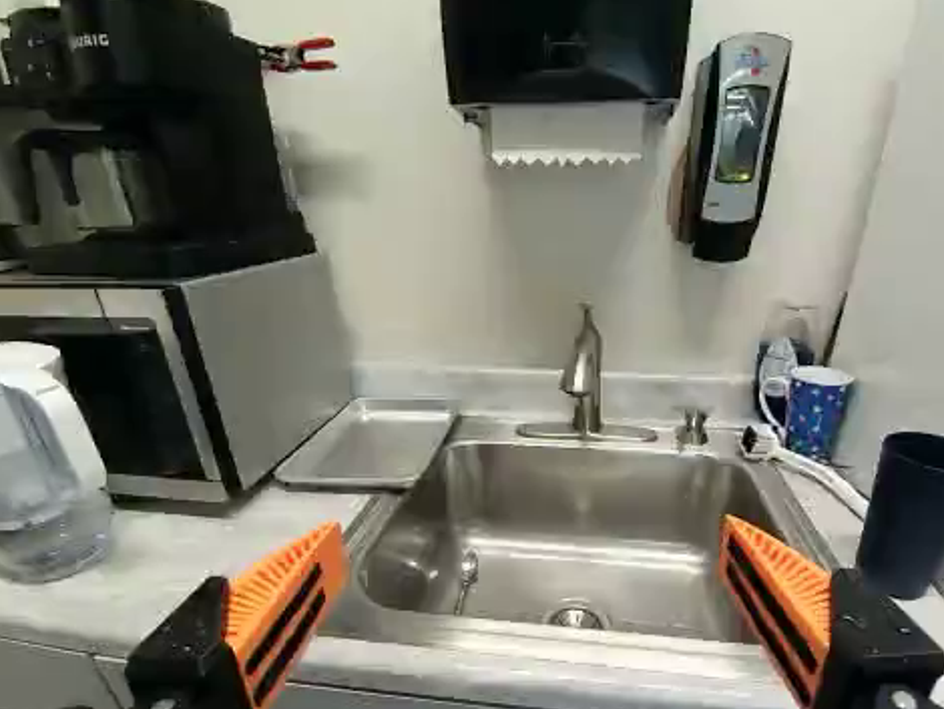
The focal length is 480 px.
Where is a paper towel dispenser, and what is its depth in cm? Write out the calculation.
Position in the image: (565, 11)
Endpoints: (442, 15), (689, 15)
Apparent size = 689 - 442 = 247 px
Actual size: about 28.6 cm
Depth = focal length * actual size / apparent size = 480 * 28.6 / 247 = 55.6 cm
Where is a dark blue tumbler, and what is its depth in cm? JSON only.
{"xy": [922, 511], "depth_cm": 47.2}
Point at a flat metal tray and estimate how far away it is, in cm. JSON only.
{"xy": [366, 446], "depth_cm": 85.3}
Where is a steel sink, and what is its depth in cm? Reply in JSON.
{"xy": [571, 525], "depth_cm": 90.0}
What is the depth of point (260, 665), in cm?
12.7
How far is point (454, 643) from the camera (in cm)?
48.2
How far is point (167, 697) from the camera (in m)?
0.102
